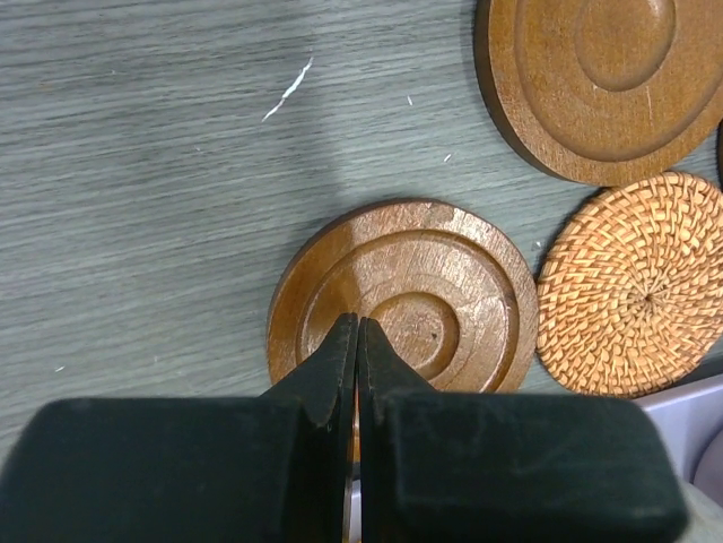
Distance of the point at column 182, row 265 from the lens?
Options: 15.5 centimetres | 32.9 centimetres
15.5 centimetres
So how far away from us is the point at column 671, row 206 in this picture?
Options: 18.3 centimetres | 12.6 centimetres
18.3 centimetres
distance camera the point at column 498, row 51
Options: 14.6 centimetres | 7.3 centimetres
14.6 centimetres
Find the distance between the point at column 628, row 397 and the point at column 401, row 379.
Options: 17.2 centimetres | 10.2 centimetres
17.2 centimetres
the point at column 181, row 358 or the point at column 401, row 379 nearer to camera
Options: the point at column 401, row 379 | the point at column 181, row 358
the point at column 401, row 379
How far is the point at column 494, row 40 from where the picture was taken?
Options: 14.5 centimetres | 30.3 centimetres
14.5 centimetres
